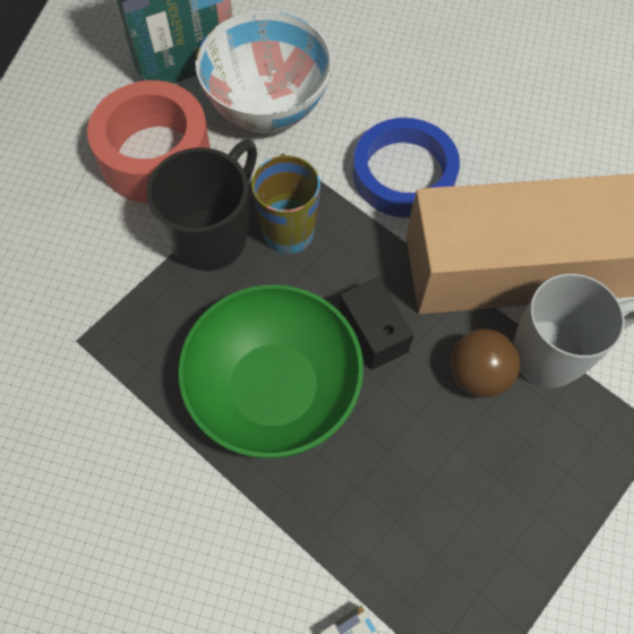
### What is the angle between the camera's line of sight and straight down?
Approximately 25°.

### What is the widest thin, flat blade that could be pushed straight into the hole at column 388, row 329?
Approximately 1 cm.

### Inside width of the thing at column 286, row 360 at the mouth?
Approximately 14 cm.

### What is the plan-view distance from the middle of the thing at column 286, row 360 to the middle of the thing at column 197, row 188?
Approximately 16 cm.

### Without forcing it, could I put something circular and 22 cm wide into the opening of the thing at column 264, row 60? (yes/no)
No.

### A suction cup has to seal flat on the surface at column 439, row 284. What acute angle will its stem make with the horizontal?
Approximately 0°.

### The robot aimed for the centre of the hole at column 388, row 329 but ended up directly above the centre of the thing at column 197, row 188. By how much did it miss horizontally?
Approximately 20 cm.

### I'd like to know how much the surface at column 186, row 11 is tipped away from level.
Approximately 90°.

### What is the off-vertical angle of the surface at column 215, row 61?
Approximately 23°.

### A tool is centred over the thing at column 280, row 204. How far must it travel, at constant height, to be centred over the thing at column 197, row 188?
Approximately 7 cm.

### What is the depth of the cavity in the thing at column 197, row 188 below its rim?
Approximately 8 cm.

